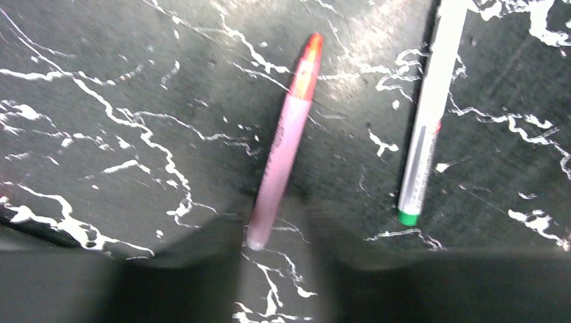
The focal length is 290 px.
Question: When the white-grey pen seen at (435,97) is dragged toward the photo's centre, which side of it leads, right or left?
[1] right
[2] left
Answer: [2]

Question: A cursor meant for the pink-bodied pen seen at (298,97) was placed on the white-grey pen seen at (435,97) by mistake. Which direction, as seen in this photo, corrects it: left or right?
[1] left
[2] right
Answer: [1]

